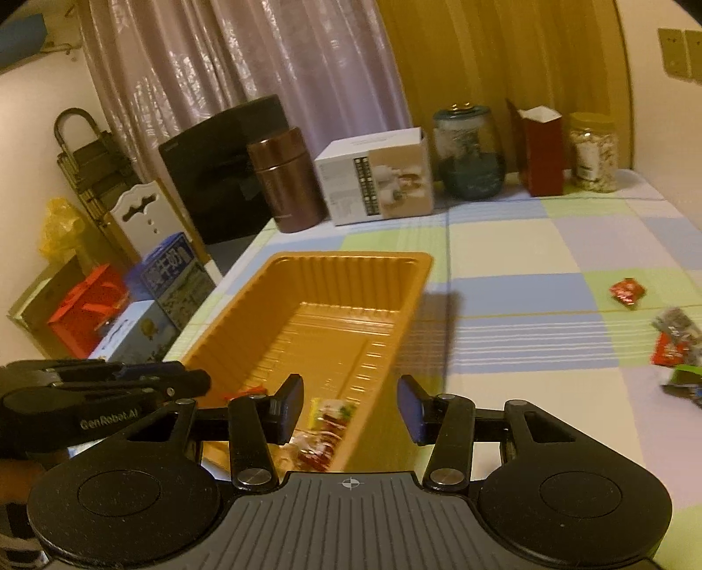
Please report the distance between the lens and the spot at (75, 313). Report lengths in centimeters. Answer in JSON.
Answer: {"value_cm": 82.1}
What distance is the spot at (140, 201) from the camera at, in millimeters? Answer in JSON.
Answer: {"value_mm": 1196}
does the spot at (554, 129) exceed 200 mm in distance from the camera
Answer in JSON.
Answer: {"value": true}
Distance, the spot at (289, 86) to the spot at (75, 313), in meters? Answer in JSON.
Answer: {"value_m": 1.328}
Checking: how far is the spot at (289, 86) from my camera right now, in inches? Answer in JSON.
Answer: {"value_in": 50.9}
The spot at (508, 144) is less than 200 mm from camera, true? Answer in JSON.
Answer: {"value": false}
